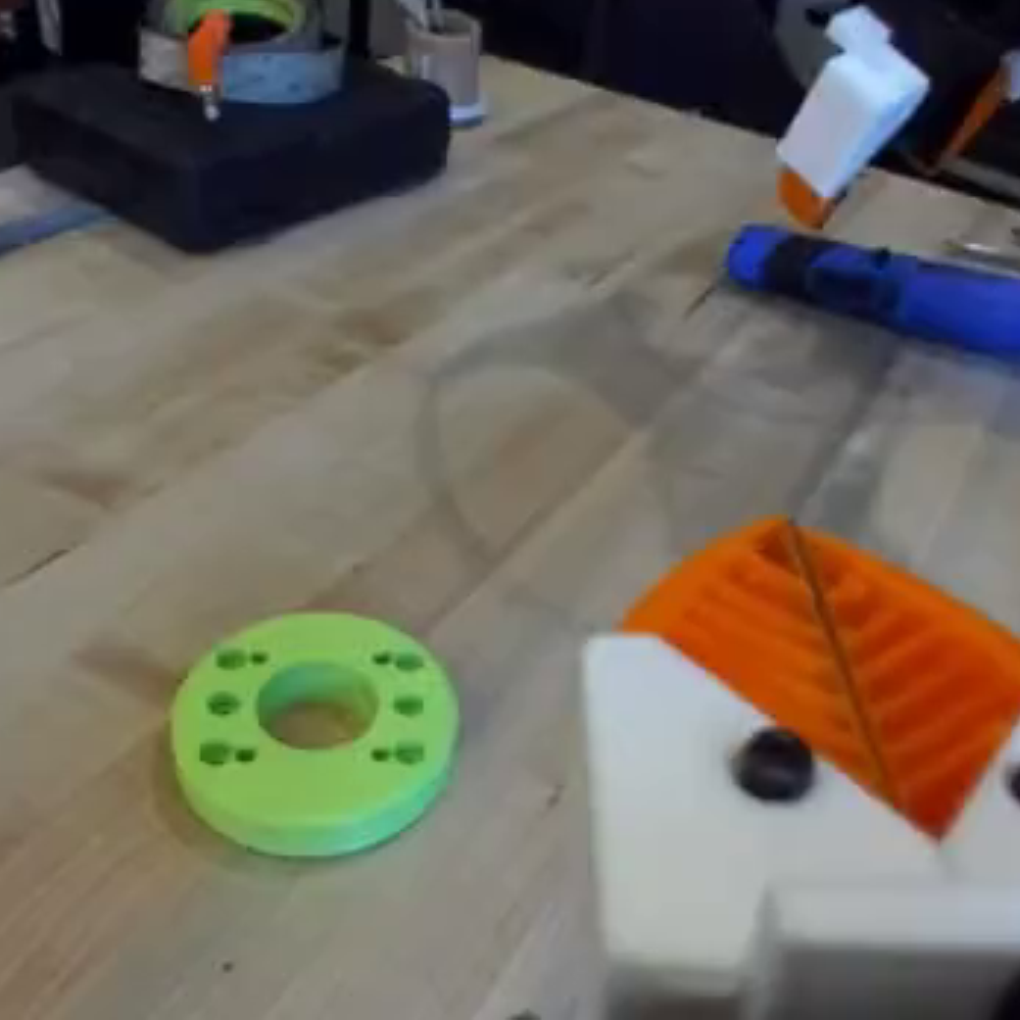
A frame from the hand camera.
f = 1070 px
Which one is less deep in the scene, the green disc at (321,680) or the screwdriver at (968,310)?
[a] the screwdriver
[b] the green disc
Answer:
b
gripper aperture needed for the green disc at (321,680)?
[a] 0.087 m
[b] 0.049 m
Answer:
a
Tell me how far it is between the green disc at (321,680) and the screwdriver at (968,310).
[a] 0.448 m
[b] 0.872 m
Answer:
a
